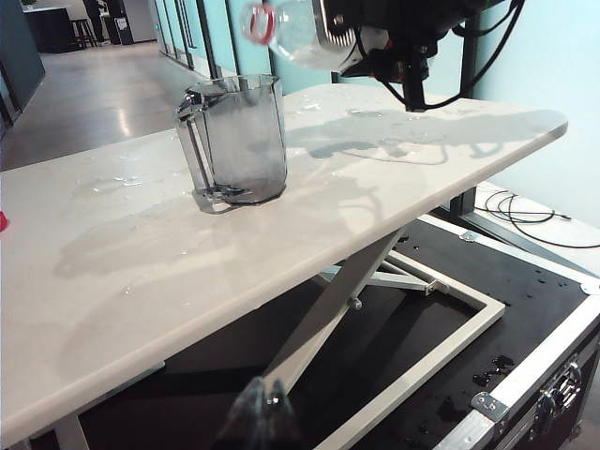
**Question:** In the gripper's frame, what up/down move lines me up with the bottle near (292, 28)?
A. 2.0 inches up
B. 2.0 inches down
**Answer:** A.

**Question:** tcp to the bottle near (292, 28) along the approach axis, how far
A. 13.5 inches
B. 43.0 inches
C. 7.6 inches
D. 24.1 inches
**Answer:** A.

